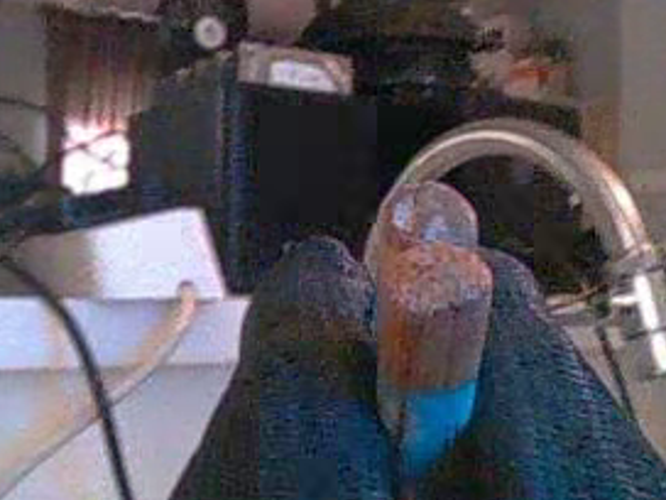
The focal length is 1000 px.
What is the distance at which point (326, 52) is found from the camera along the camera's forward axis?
790 millimetres

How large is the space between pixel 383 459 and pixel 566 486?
1.2 cm

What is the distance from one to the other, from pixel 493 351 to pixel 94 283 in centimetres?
44.5

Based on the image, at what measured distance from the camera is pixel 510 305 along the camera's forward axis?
0.08 metres

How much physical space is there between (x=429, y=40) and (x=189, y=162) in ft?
0.73

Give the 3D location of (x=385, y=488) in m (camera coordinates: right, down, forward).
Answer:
(0.003, 0.016, 0.066)

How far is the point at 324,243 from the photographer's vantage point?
0.09m

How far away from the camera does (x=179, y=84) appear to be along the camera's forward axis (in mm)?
747

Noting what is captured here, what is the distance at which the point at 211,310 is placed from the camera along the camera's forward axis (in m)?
0.55

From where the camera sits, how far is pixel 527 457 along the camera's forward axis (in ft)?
0.21

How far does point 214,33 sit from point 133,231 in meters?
0.34

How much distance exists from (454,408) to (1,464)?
0.47 metres

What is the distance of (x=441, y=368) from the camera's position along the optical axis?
6.8cm

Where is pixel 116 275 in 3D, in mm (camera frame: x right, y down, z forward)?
(-110, 14, 499)

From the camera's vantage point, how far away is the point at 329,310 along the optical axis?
0.265ft

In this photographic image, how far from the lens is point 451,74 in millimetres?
799

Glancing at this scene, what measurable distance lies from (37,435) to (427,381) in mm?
474

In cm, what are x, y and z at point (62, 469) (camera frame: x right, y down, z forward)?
(-14.3, 11.6, 51.9)

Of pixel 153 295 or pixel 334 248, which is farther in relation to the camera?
pixel 153 295
